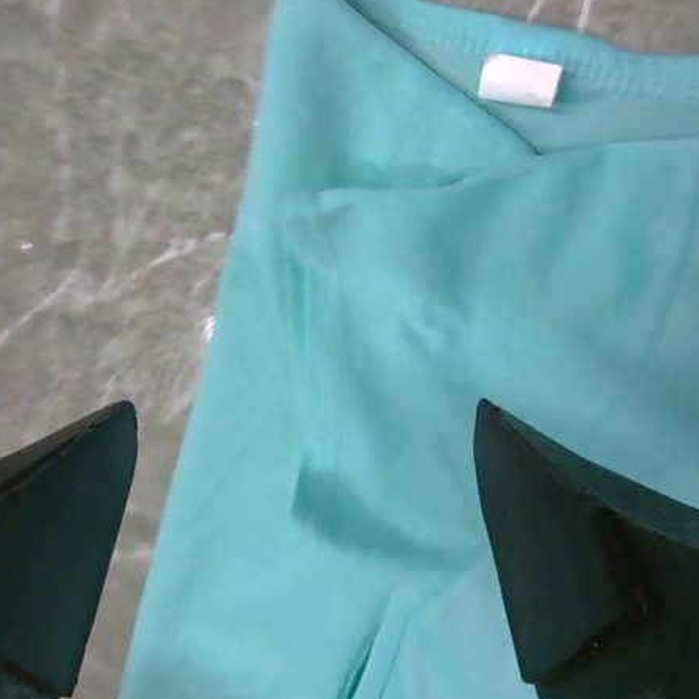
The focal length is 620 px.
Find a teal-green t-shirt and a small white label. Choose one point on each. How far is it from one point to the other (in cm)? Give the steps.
Teal-green t-shirt: at (590, 263), depth ~ 21.0 cm
Small white label: at (517, 81), depth ~ 20.2 cm
Gap across the image ~ 6.4 cm
Depth gap = 21.0 - 20.2 = 0.8 cm
Distance = sqrt(gap across the image**2 + depth gap**2) = sqrt(6.4**2 + 0.8**2) = 6.4 cm
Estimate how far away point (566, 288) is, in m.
0.21
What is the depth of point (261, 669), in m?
0.30
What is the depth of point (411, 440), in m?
0.25
